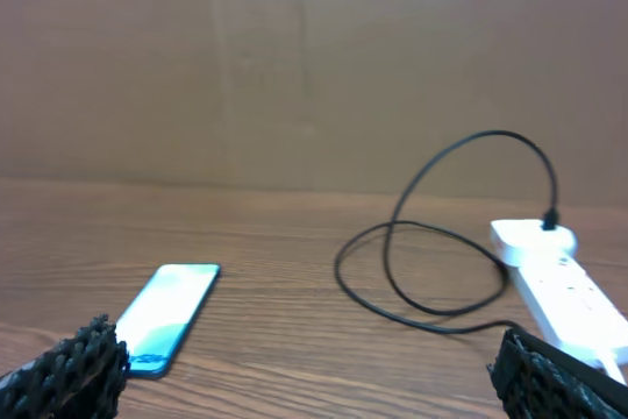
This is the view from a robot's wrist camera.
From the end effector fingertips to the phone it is 321 millimetres.
